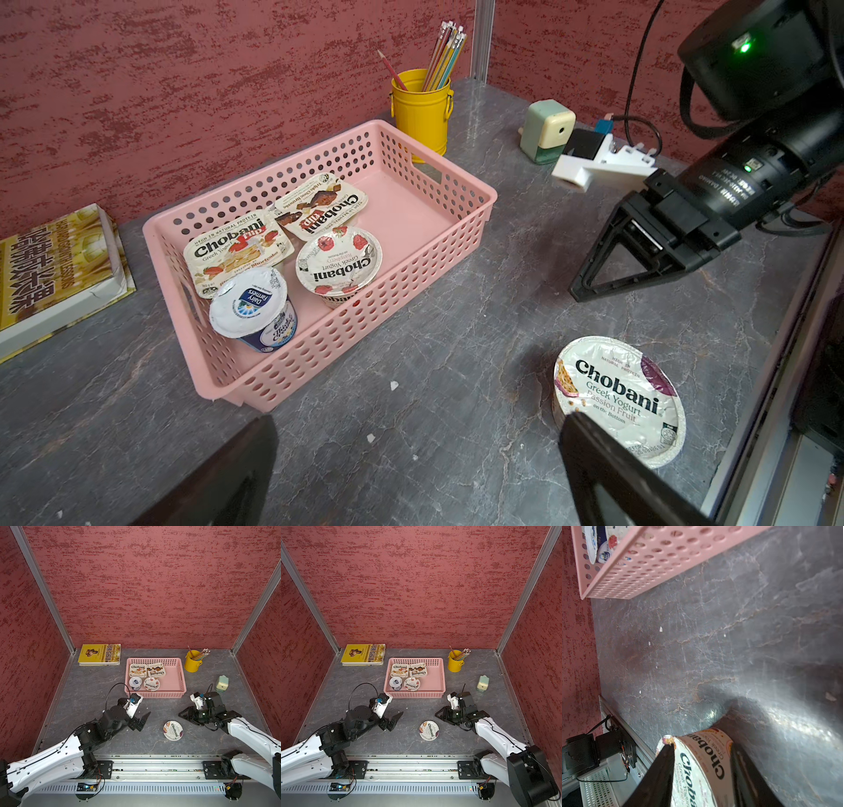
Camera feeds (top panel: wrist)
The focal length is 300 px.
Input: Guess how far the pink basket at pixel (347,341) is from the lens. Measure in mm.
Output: The depth is 311 mm.
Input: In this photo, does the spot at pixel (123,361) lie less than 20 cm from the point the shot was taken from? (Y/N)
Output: N.
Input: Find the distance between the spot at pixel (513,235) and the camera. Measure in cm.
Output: About 42.5 cm.
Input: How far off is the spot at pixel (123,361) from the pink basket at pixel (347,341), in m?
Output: They're about 0.255 m apart.
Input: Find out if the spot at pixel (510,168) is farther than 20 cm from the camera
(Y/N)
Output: Y.
